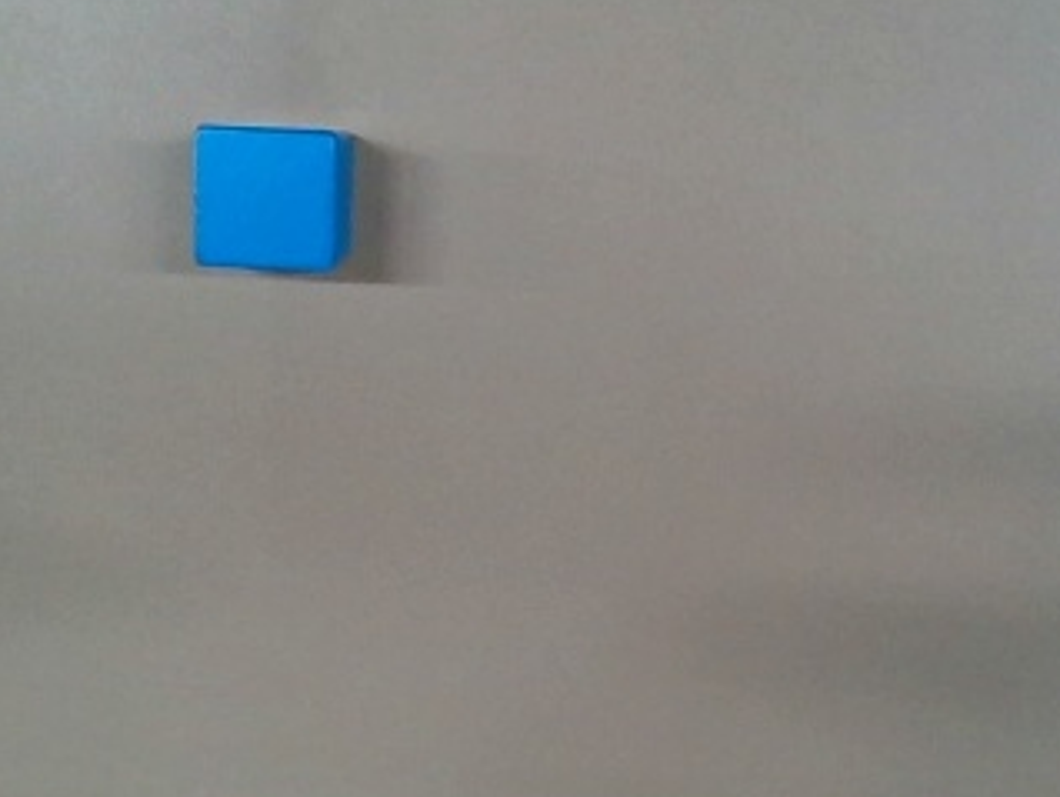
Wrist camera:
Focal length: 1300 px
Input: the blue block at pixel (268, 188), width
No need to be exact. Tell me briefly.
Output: The real-world width of the blue block at pixel (268, 188) is close to 5 cm.
